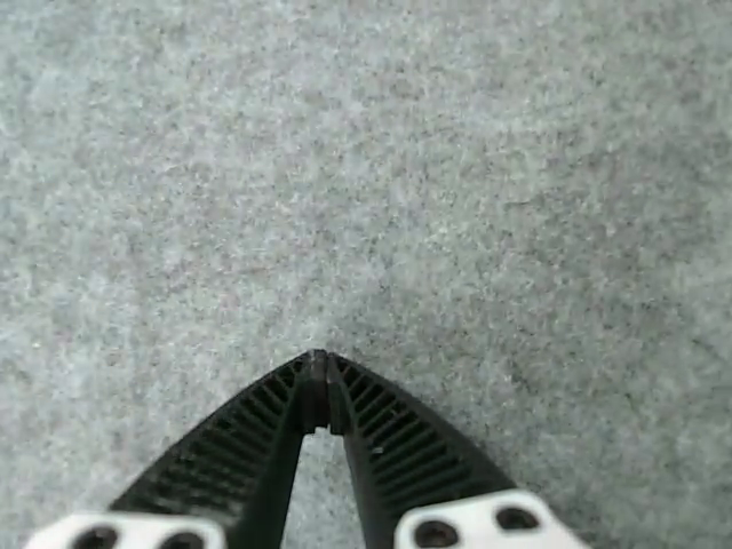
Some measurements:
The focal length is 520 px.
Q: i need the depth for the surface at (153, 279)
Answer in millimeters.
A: 144
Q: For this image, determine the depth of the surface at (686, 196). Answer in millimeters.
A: 126
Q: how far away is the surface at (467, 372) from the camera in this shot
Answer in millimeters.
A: 130
